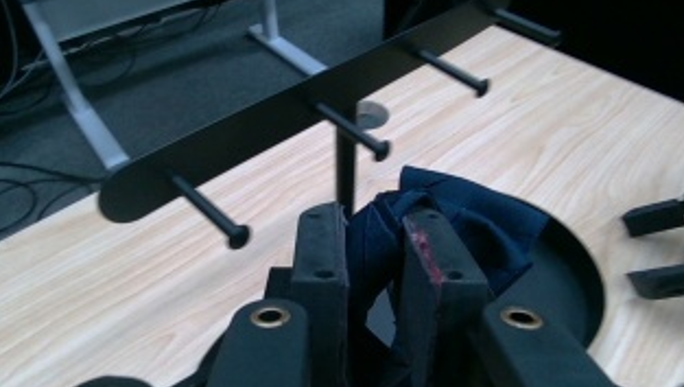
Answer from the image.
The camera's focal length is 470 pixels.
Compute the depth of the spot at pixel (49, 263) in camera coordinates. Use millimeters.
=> Around 361 mm
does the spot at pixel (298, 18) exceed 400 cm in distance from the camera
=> No
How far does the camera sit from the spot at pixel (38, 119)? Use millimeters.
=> Around 1484 mm
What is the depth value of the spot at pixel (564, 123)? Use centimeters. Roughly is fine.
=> Around 49 cm
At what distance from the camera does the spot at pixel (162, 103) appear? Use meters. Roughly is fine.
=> Around 1.57 m
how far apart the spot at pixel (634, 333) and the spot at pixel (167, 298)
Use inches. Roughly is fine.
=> Around 13 in
